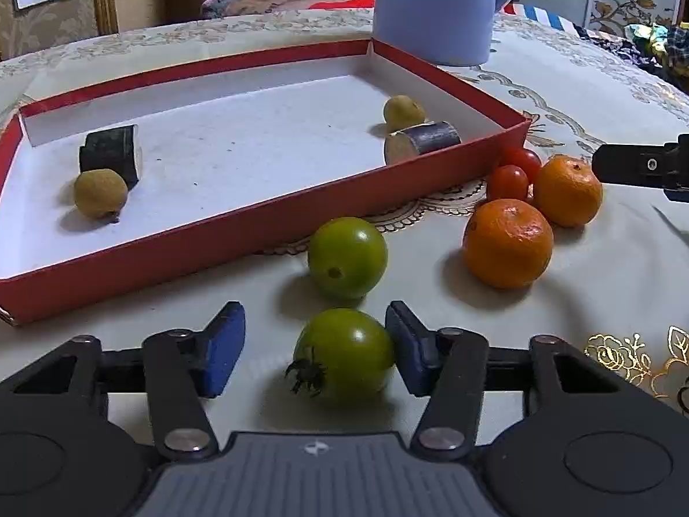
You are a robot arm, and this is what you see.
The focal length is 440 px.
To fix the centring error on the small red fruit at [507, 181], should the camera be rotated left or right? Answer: right
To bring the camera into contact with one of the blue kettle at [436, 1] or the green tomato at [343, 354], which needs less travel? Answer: the green tomato
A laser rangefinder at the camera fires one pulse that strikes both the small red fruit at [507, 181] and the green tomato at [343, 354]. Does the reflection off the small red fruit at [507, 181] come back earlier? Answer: no
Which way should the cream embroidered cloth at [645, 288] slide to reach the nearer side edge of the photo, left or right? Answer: right
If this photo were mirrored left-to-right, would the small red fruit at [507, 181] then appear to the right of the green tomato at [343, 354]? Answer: no
